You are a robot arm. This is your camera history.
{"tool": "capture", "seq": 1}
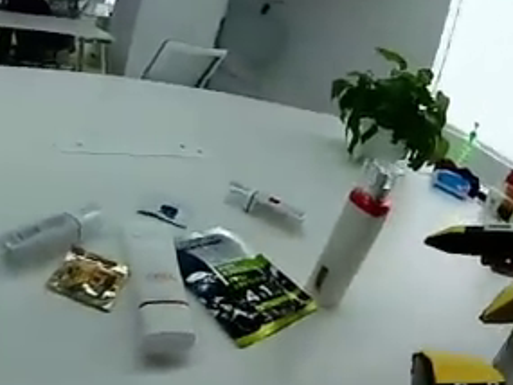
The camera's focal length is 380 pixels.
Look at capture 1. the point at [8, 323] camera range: 23.5 centimetres
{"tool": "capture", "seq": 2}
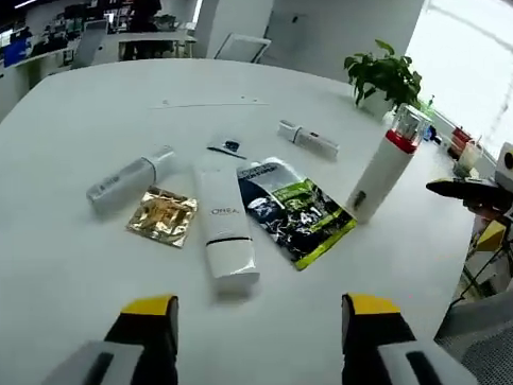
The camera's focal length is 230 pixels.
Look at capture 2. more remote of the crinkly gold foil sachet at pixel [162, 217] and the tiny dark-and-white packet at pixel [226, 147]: the tiny dark-and-white packet
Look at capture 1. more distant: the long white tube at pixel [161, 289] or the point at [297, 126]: the point at [297, 126]
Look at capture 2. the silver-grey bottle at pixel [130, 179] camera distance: 21.4 centimetres
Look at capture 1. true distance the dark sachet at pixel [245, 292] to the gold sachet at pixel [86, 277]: 15.8 centimetres
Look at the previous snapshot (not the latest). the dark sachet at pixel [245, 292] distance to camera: 37.9 centimetres
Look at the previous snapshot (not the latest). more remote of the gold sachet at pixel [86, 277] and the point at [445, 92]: the point at [445, 92]
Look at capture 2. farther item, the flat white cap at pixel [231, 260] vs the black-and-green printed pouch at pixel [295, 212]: the black-and-green printed pouch
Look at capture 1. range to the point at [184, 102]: 106.5 centimetres
